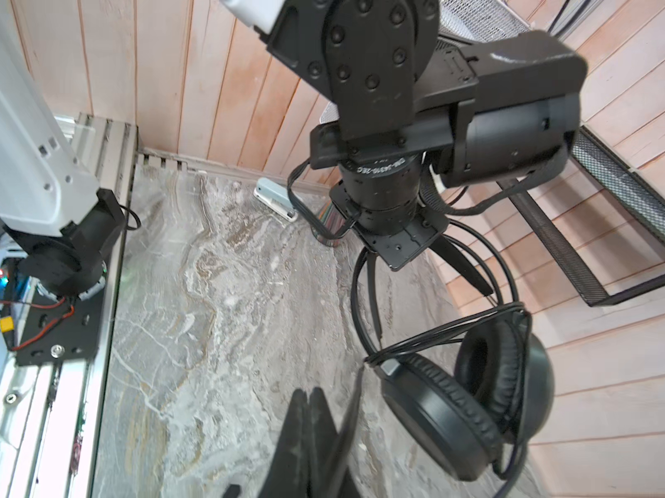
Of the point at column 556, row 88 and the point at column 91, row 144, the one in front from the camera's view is the point at column 556, row 88.
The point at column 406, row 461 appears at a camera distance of 0.451 meters.
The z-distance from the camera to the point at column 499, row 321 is 0.284 meters.
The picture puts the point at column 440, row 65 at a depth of 0.160 meters.
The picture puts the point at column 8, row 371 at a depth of 0.266 meters.
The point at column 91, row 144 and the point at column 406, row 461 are 0.719 meters apart.
